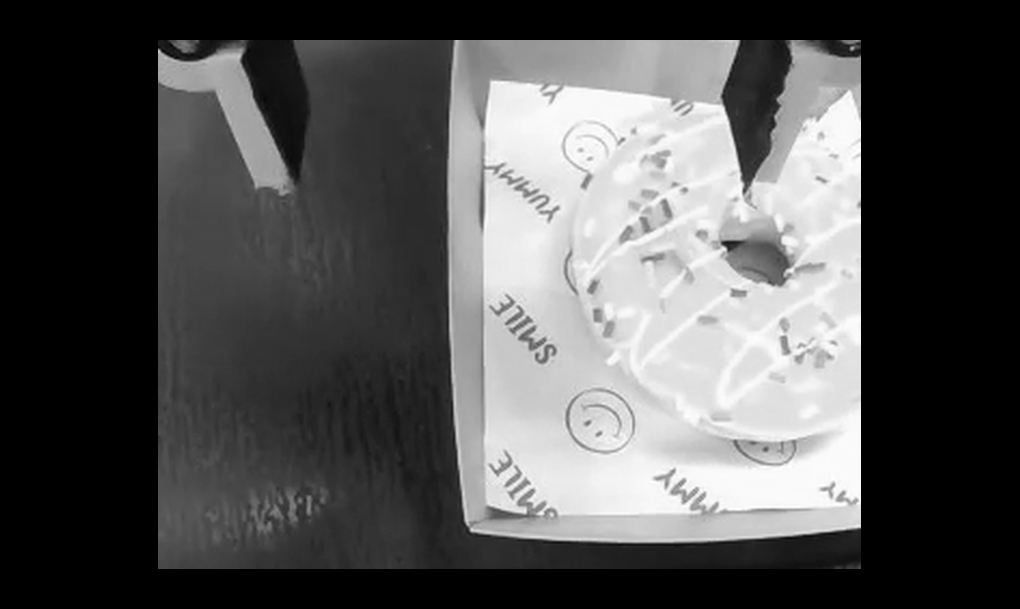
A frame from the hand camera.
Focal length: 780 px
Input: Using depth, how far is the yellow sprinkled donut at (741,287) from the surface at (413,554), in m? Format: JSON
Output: {"value_m": 0.100}
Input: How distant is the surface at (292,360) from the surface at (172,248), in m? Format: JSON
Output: {"value_m": 0.054}
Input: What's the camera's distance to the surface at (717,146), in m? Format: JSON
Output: {"value_m": 0.198}
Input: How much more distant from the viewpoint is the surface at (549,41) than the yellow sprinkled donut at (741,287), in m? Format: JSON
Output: {"value_m": 0.044}
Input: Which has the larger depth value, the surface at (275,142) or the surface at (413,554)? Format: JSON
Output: {"value": "surface at (413,554)"}
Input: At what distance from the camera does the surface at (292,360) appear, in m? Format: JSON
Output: {"value_m": 0.199}
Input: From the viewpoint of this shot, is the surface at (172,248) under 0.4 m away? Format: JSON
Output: {"value": true}
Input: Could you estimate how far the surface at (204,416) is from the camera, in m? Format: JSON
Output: {"value_m": 0.190}
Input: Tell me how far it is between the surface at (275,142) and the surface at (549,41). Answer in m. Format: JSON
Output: {"value_m": 0.124}
